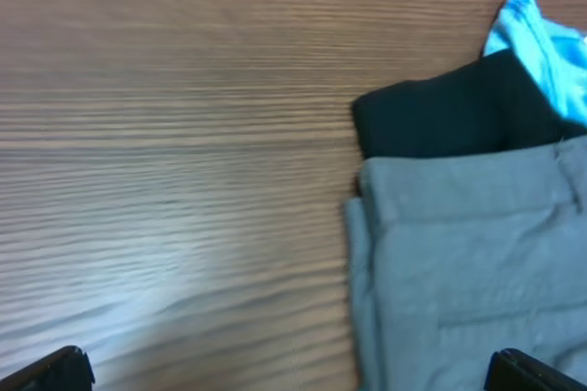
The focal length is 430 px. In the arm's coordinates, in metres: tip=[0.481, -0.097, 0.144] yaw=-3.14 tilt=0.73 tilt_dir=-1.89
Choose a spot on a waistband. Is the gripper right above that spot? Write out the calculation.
Waistband: pixel (524, 179)
Where the gripper would land: (213, 344)
Offset right in the image ≈ 0.193 m
Offset up in the image ≈ 0.105 m
Image right, in the arm's axes = (cos(yaw), sin(yaw)) = (cos(-3.14), sin(-3.14)) = (-1.000, -0.002)
Image up, in the arm's axes = (-sin(yaw), cos(yaw)) = (0.002, -1.000)
Move = offset right · image right + offset up · image up = 0.193 · (-1.000, -0.002) + 0.105 · (0.002, -1.000) = (-0.193, -0.105) m
Goal = tip + move = (0.481, -0.097) + (-0.193, -0.105) = (0.288, -0.202) m
Distance to move = √((-0.193)² + (-0.105)²) = 0.220 m
Lined up (within 0.02 m)? 0.220 ≥ 0.02, so no
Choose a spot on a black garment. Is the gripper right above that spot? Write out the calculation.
Black garment: pixel (472, 111)
Where the gripper would land: (213, 344)
Offset right in the image ≈ 0.173 m
Offset up in the image ≈ 0.160 m
Image right, in the arm's axes = (cos(yaw), sin(yaw)) = (cos(-3.14), sin(-3.14)) = (-1.000, -0.002)
Image up, in the arm's axes = (-sin(yaw), cos(yaw)) = (0.002, -1.000)
Move = offset right · image right + offset up · image up = 0.173 · (-1.000, -0.002) + 0.160 · (0.002, -1.000) = (-0.173, -0.160) m
Goal = tip + move = (0.481, -0.097) + (-0.173, -0.160) = (0.308, -0.257) m
Distance to move = √((-0.173)² + (-0.160)²) = 0.236 m
Lined up (within 0.02 m)? 0.236 ≥ 0.02, so no
